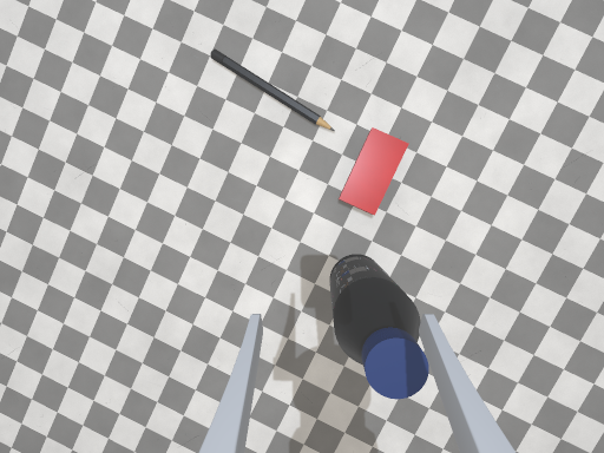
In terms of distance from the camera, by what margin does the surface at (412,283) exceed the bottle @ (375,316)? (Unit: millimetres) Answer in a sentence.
The gap is 147 mm.
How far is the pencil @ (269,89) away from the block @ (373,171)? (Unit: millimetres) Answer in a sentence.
They're about 130 mm apart.
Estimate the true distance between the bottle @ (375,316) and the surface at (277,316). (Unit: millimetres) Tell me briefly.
Somewhere around 178 mm.
